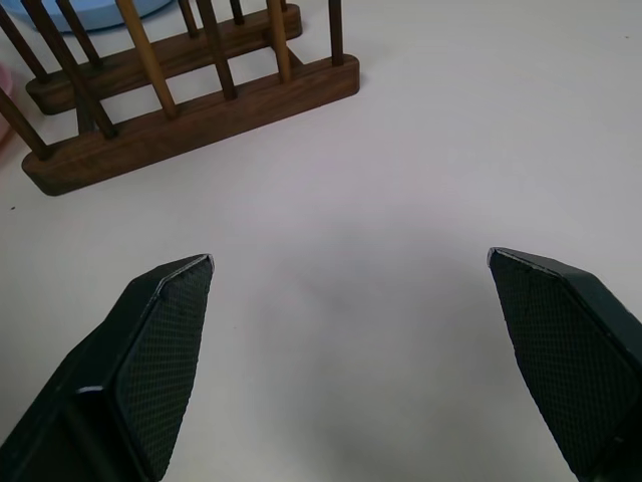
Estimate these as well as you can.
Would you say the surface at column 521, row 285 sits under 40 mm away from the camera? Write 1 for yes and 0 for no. 0
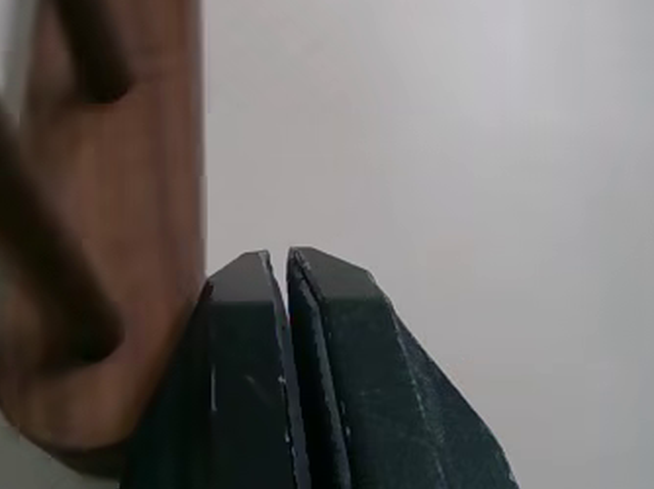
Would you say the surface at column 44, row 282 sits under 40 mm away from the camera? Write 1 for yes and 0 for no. 0
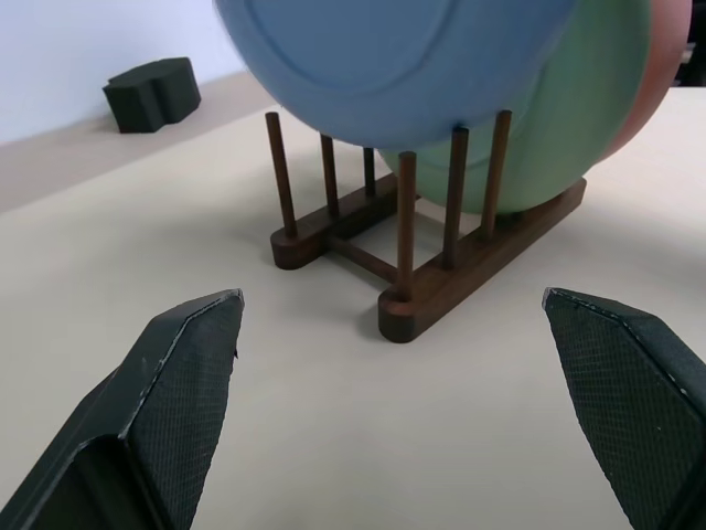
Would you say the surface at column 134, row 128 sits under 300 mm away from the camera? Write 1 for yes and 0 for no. 0
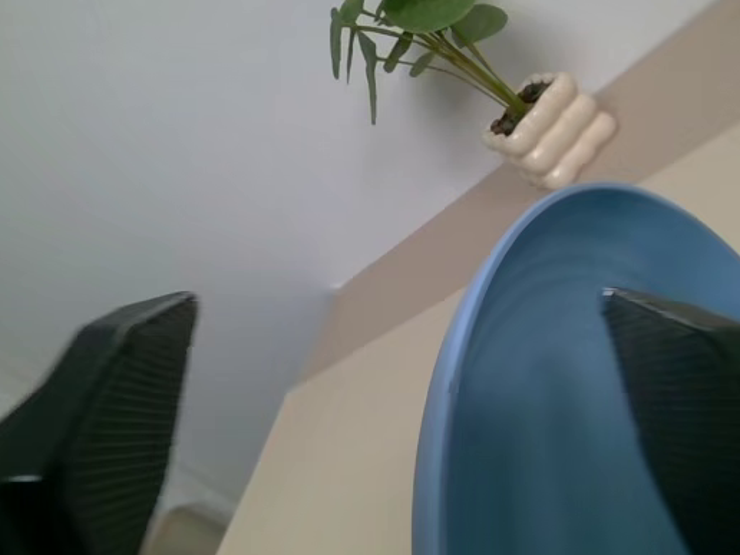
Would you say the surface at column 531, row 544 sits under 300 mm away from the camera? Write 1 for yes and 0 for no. 1
